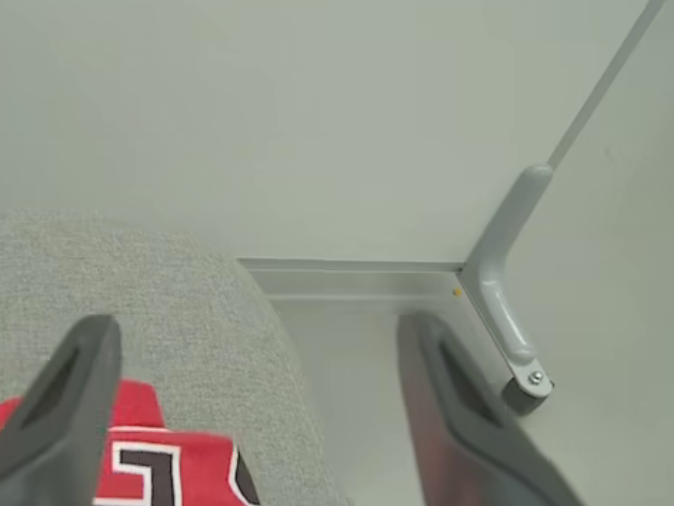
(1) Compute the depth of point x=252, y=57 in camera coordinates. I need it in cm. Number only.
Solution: 62.8
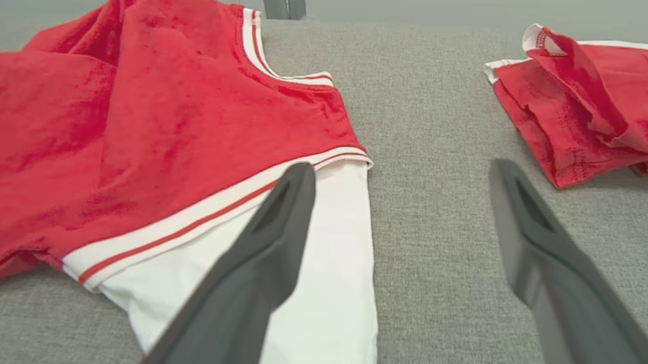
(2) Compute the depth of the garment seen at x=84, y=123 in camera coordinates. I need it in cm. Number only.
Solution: 28.2
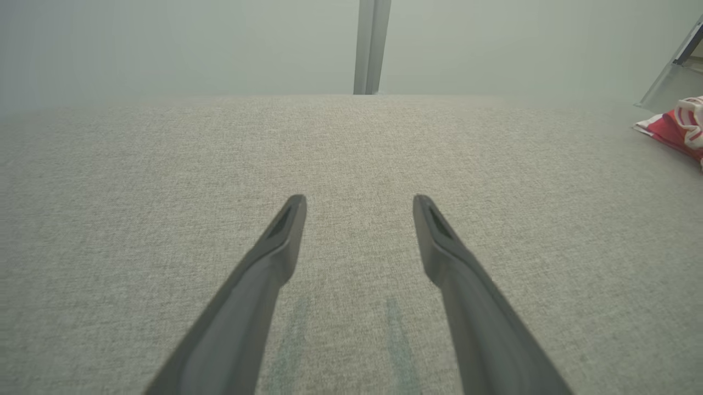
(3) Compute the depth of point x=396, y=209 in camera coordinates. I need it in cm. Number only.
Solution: 18.5
